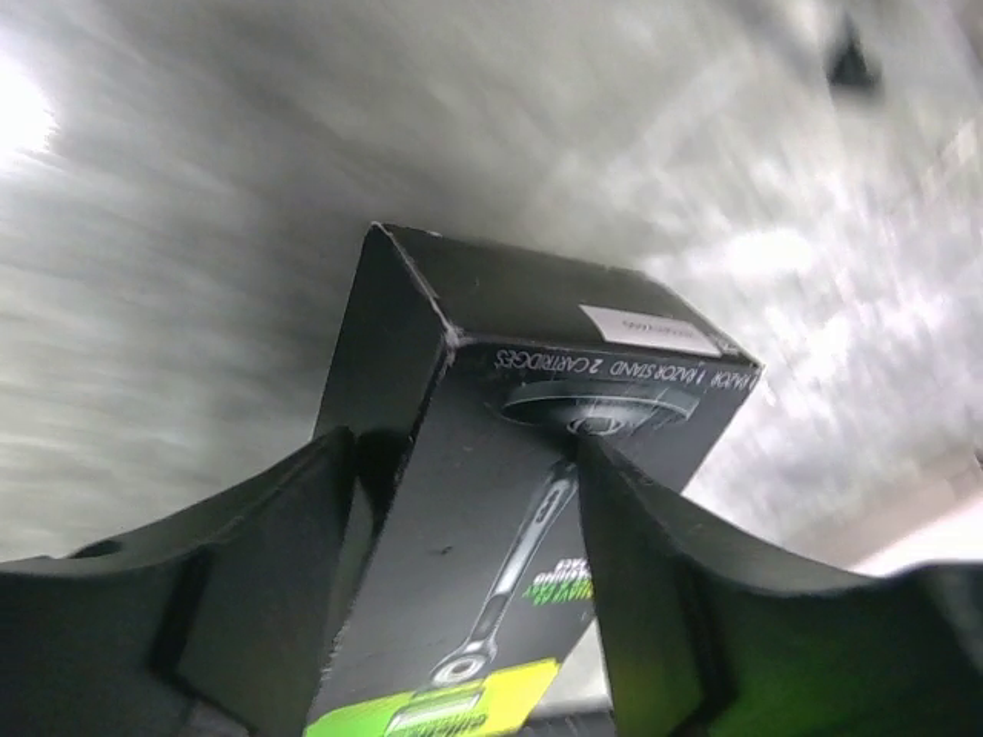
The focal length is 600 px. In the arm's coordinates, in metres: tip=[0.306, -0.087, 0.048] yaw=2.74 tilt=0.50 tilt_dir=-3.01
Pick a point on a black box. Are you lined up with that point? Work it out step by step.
Black box: at (483, 353)
Spot straight below the gripper: (465, 443)
Gap right in the picture ≈ -0.002 m
Gap up in the picture ≈ 0.035 m
Picture right, in the arm's axes = (cos(yaw), sin(yaw)) = (cos(2.74), sin(2.74)) = (-0.920, 0.391)
Picture up, in the arm's axes = (-sin(yaw), cos(yaw)) = (-0.391, -0.920)
Move = gap right × picture right + gap up × picture up = -0.002 × (-0.920, 0.391) + 0.035 × (-0.391, -0.920) = (-0.012, -0.033) m
New position = tip + move = (0.306, -0.087) + (-0.012, -0.033) = (0.294, -0.120) m
Length of the move = √((-0.012)² + (-0.033)²) = 0.035 m
Lined up (within 0.02 m)? 0.035 ≥ 0.02, so no
